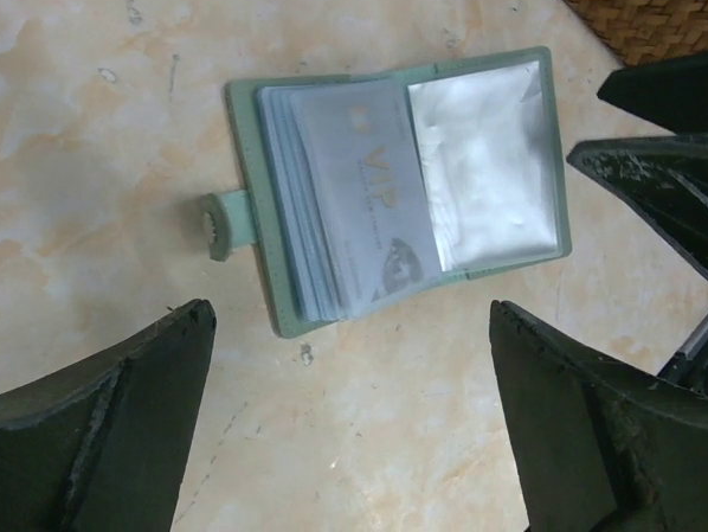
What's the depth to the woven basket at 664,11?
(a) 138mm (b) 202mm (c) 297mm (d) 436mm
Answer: (c) 297mm
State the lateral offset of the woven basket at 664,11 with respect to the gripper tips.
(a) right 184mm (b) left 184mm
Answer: (a) right 184mm
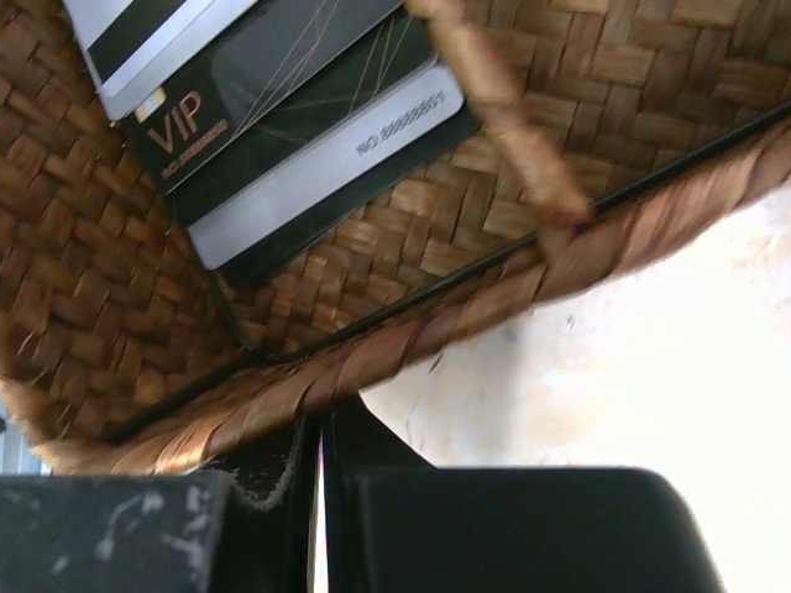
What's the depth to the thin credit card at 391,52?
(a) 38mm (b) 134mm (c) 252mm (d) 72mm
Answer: (b) 134mm
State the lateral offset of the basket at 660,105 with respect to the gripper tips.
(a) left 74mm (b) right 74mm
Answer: (b) right 74mm
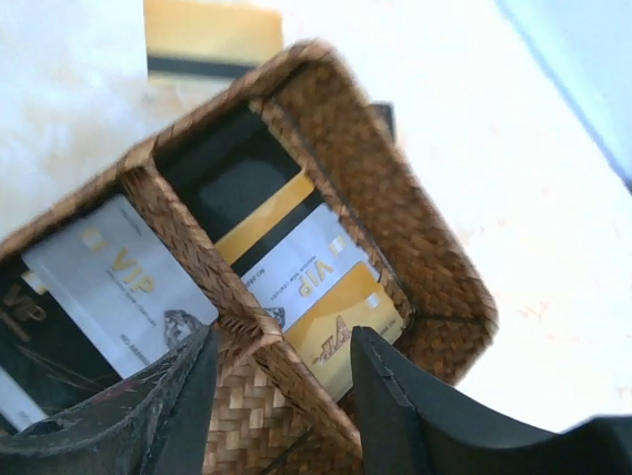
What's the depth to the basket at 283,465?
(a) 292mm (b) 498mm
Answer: (a) 292mm
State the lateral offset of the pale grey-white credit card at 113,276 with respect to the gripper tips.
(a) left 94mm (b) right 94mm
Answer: (a) left 94mm
